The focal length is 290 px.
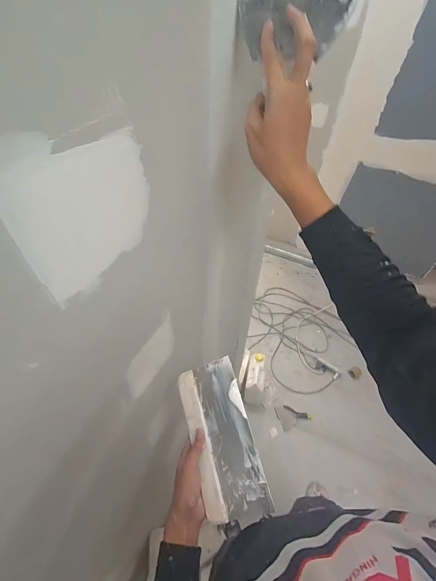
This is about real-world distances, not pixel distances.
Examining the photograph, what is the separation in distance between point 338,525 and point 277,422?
4.272ft

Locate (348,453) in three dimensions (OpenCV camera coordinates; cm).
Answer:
(66.8, 83.3, 147.0)

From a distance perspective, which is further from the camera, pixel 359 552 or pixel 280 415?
pixel 280 415

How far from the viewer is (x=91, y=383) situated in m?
0.394

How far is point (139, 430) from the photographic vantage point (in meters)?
0.586

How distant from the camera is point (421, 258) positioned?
1.992 metres

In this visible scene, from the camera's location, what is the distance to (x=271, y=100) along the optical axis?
34.7cm

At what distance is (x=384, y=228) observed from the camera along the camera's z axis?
200.0 centimetres

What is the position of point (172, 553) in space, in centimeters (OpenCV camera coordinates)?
(-6.8, 40.0, 43.6)

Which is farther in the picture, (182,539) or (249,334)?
(249,334)

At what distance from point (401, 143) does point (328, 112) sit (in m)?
0.434

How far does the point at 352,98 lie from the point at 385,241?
3.207 feet

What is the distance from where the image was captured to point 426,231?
1.861 meters

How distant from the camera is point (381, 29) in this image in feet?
4.338

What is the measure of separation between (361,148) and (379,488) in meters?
1.824

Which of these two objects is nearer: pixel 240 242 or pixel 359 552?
pixel 359 552

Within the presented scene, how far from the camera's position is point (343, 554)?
0.281 m

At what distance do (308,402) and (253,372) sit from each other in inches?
15.64

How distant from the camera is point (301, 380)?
170.4 cm

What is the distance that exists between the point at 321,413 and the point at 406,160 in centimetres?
150.8

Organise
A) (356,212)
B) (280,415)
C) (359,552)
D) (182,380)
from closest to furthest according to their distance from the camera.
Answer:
(359,552) < (182,380) < (280,415) < (356,212)

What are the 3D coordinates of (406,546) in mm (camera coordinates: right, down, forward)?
(163, 223, 249)

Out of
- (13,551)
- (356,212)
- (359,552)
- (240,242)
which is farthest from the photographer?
(356,212)
